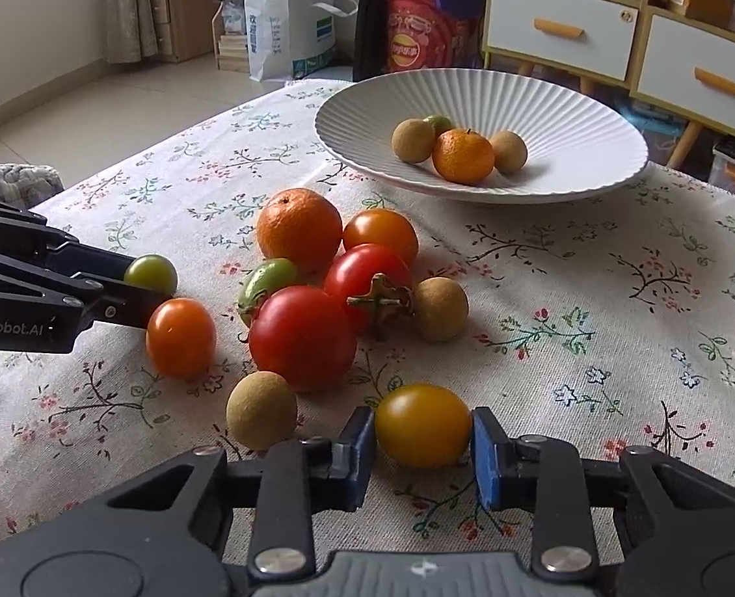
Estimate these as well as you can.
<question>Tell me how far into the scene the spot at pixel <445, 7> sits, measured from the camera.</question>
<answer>109.8 centimetres</answer>
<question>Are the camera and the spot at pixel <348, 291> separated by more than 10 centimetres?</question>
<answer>yes</answer>
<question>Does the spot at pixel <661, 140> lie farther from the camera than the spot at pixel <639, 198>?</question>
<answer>yes</answer>
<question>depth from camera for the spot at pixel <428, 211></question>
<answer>26.9 centimetres</answer>
